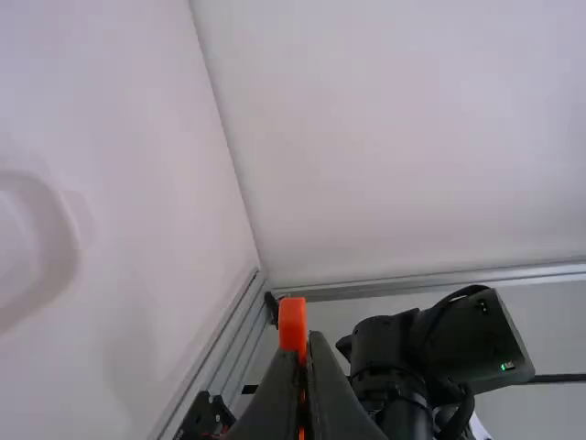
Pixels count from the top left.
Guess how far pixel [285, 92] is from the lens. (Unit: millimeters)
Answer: 825 mm.
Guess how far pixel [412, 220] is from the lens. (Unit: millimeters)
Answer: 881 mm.
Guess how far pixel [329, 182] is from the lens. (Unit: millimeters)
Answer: 884 mm.
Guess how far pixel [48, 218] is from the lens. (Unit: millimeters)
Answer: 372 mm.
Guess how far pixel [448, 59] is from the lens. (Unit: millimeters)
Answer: 741 mm.
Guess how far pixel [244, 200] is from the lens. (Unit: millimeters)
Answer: 939 mm.
